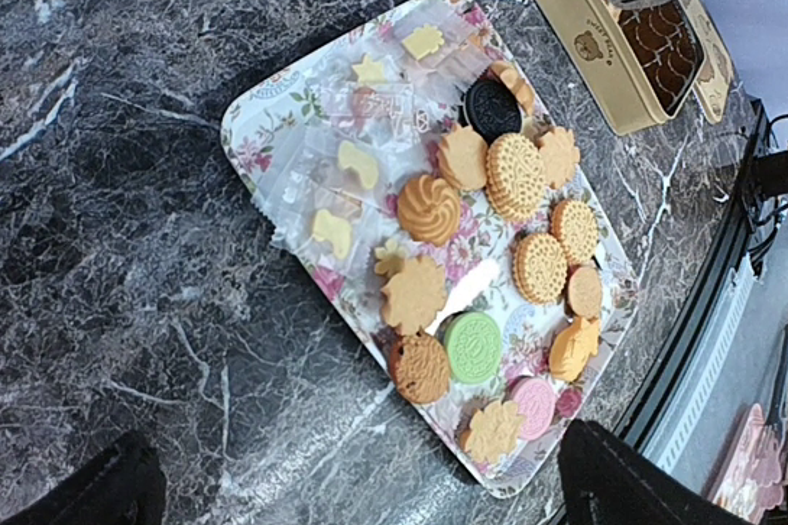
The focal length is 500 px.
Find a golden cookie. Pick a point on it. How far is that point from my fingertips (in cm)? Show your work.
Where the fingertips would meet: at (363, 460), depth ≈ 9.2 cm
Golden cookie: at (461, 151), depth ≈ 28.7 cm
Ahead = object depth - fingertip depth = 28.7 - 9.2 = 19.5 cm
Right of the fingertips ≈ 6.2 cm
Down from the fingertips ≈ -8.1 cm
Straight-line distance = √(ahead² + right² + down²) = √(19.5² + 6.2² + (-8.1)²) = 22.0 cm
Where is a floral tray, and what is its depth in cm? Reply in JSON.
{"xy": [282, 101], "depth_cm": 26.2}
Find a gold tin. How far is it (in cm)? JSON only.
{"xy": [642, 61], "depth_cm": 36.5}
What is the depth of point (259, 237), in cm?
24.8
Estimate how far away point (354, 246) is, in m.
0.261
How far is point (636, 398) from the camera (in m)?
0.362
